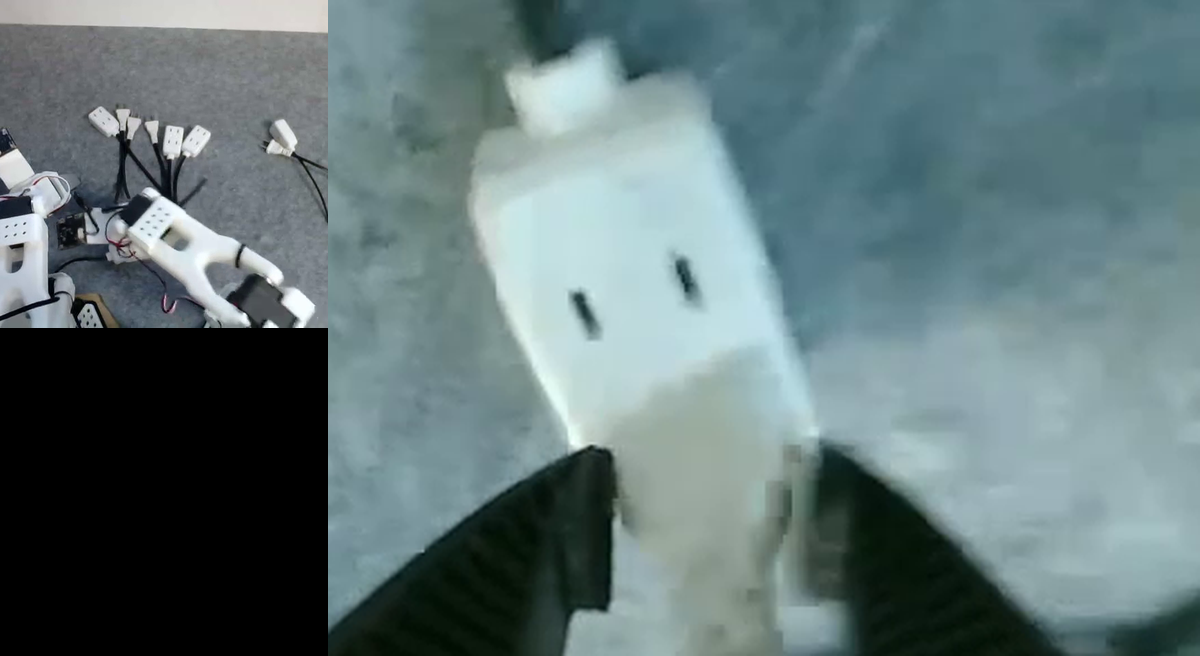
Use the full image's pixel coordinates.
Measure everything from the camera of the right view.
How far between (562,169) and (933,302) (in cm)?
5.7

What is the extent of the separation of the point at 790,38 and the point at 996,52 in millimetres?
27

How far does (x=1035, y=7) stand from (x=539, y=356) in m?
0.077

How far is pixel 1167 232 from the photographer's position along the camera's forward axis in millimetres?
146

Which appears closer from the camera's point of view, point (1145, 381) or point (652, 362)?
point (652, 362)

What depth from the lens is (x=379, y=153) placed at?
128 millimetres

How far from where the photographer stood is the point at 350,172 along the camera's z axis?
0.128 meters

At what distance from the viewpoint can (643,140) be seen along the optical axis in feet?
0.395

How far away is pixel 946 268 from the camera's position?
144 millimetres

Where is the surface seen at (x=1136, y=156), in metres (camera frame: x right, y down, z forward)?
(0.051, -0.023, 0.141)

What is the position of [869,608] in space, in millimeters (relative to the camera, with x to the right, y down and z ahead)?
(10, 28, 103)

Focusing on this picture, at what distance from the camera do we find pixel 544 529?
0.358 ft

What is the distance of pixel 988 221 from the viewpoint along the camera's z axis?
142 millimetres

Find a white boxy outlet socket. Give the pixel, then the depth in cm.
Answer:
(633, 268), 12.6 cm

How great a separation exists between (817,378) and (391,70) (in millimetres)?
72

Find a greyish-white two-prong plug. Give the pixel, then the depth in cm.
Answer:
[718,549], 13.0 cm

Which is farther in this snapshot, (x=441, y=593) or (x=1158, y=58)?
(x=1158, y=58)

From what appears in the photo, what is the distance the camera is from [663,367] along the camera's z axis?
0.131m

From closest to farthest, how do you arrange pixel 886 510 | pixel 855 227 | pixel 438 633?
pixel 438 633
pixel 886 510
pixel 855 227
